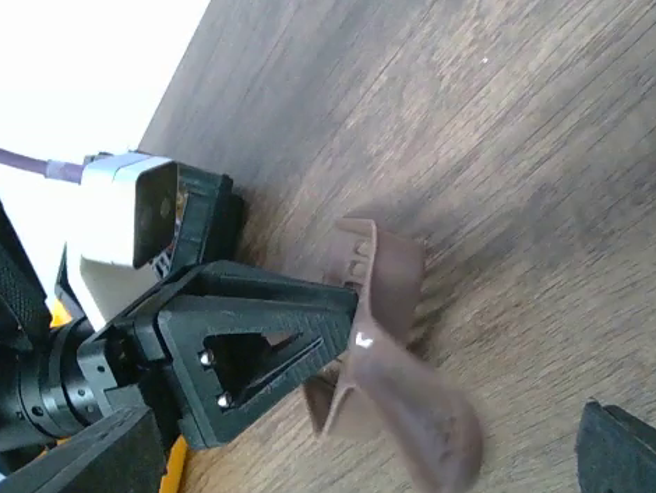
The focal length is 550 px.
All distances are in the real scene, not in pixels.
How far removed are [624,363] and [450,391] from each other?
0.07 metres

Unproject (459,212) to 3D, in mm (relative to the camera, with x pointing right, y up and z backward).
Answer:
(55, 14, -224)

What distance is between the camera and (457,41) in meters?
0.24

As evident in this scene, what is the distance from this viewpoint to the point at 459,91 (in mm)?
236

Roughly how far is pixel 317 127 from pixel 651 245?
21.0 cm

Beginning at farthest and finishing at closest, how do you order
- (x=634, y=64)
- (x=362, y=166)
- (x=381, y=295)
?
1. (x=362, y=166)
2. (x=381, y=295)
3. (x=634, y=64)

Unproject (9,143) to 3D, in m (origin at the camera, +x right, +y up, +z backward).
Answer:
(-0.361, 0.117, -0.632)

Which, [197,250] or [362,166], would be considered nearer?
[362,166]

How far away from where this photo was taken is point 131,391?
219mm

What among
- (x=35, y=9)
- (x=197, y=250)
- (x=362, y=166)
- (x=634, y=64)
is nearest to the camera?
(x=634, y=64)

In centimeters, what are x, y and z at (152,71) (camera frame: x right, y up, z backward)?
(-19.4, 19.4, -61.2)

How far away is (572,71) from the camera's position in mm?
192

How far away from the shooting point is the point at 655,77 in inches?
6.57

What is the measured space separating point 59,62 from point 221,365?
0.48 metres

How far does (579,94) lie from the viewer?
18.8 centimetres

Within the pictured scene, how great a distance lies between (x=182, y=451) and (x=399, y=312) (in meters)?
0.23

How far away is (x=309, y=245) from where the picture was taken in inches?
12.28

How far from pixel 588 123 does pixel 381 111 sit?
0.12 meters

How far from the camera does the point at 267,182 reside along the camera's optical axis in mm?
367

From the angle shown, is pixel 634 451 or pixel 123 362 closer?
pixel 634 451

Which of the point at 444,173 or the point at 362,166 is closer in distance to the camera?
the point at 444,173

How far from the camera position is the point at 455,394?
0.667 feet

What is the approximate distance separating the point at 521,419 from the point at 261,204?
0.755 feet
